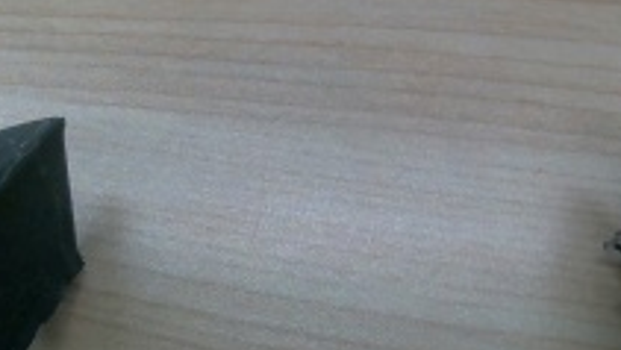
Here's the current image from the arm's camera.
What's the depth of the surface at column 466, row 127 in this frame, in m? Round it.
Estimated at 0.11 meters.
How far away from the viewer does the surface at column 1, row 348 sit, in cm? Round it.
It's about 7 centimeters away.
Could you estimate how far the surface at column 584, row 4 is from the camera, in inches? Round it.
5 inches from the camera.
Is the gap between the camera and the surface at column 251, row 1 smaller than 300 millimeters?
yes
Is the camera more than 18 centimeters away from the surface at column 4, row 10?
no
